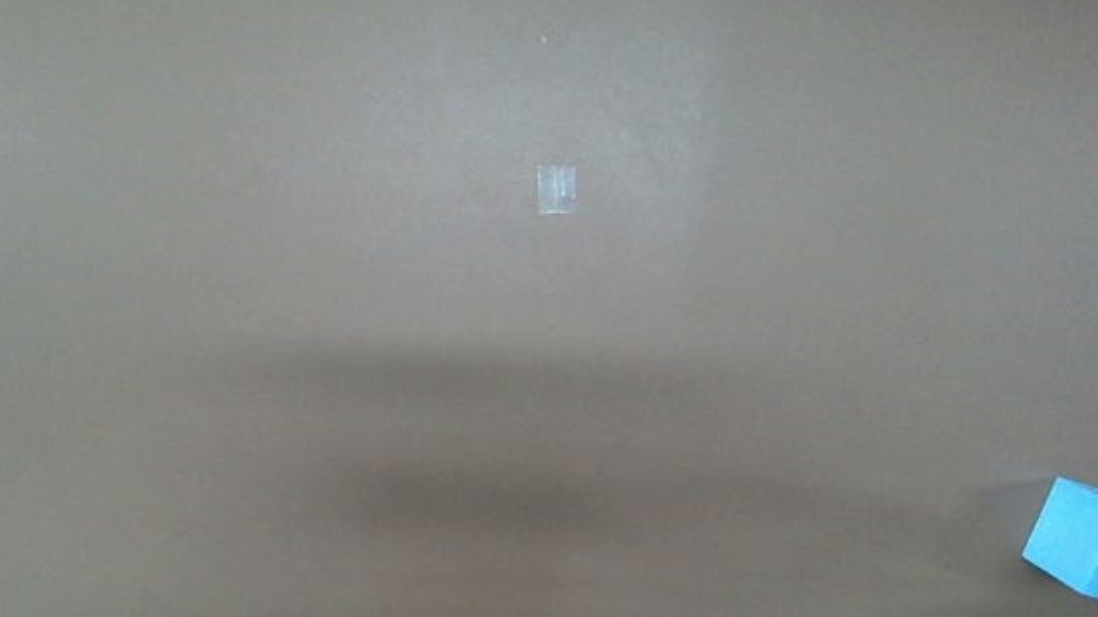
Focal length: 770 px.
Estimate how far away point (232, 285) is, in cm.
52.5
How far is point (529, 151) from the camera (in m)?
0.494
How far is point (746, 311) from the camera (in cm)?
50.9
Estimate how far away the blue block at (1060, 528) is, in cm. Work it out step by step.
Physical span ~ 6.7 cm
Endpoints: (1060, 479), (1060, 578)
Apparent span = 578 - 479 = 99 px
Distance from the camera = focal length * physical span / apparent span = 770 * 6.7 / 99 = 52.1 cm
